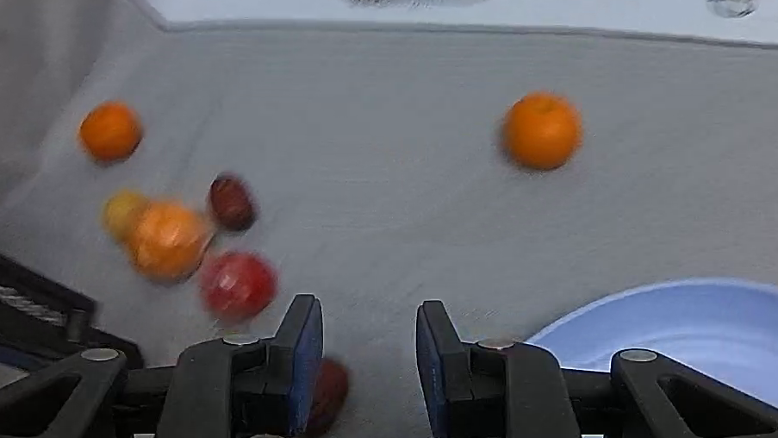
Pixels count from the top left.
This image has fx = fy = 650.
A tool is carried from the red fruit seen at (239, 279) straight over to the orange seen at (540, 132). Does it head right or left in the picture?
right
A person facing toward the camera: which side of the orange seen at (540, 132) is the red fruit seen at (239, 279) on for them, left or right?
right
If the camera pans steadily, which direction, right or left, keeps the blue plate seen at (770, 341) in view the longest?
right
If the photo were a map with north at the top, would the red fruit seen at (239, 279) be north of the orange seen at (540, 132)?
no
